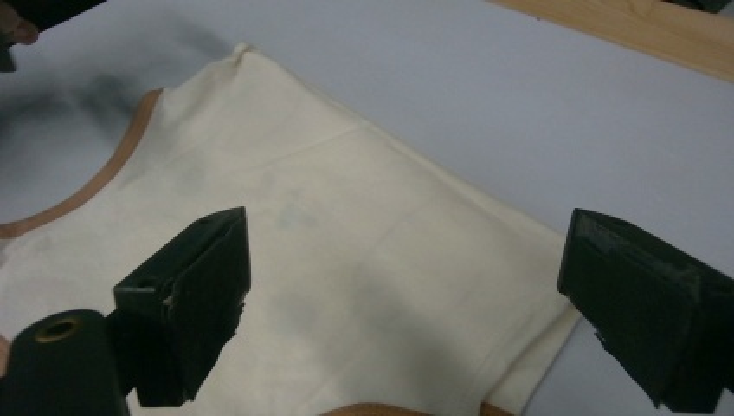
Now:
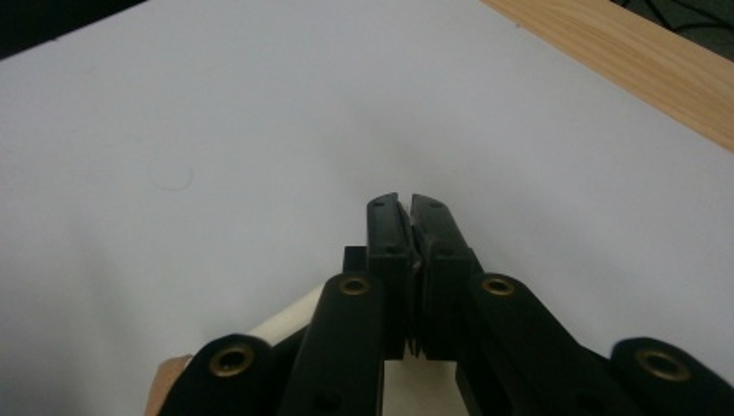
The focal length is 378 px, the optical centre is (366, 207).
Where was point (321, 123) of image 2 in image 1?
[229, 26]
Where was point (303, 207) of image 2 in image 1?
[214, 61]
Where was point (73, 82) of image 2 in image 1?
[81, 35]
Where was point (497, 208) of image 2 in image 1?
[324, 41]
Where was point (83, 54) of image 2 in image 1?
[86, 22]
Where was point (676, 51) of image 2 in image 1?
out of view
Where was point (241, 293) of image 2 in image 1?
[176, 100]
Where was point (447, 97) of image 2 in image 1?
[306, 0]
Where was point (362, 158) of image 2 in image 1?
[251, 35]
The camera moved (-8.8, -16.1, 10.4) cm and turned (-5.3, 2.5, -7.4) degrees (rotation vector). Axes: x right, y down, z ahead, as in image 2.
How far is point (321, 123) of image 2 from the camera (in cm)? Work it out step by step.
Match in image 1: (229, 26)
Lens distortion: small
With the camera's turn undone = (229, 26) rotated by (5.3, -2.5, 7.4) degrees = (231, -41)
Parallax in y = -41 - 123 = -164 px
Pixels from centre = -41 - 207 = -248 px
Depth = (focal length * move down - pixels from centre * move ahead) / parallax = (378 * (-16.1) - (-248) * 10.4) / (-164) = (-6085.8 - (-2579.2)) / (-164) = -3506.6 / (-164) = 21.4 cm
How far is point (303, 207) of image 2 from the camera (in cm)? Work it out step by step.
Match in image 1: (214, 61)
Lens distortion: small
With the camera's turn undone = (214, 61) rotated by (5.3, -2.5, 7.4) degrees = (211, -5)
Parallax in y = -5 - 207 = -212 px
Pixels from centre = -5 - 207 = -212 px
Depth = (focal length * move down - pixels from centre * move ahead) / parallax = (378 * (-16.1) - (-212) * 10.4) / (-212) = (-6085.8 - (-2204.8)) / (-212) = -3881 / (-212) = 18.3 cm
